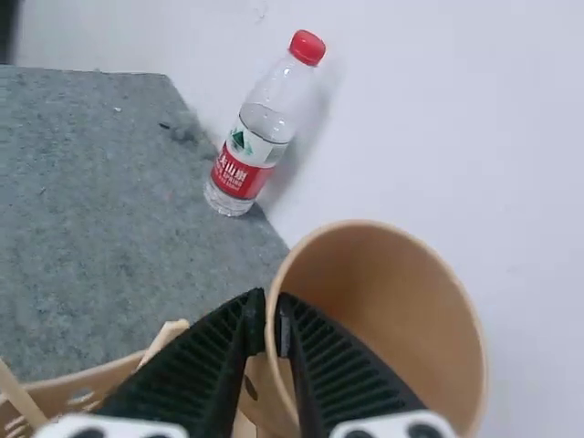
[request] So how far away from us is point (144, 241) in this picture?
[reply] 381 mm
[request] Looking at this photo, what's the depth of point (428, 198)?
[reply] 370 mm
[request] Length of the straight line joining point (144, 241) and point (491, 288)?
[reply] 308 mm
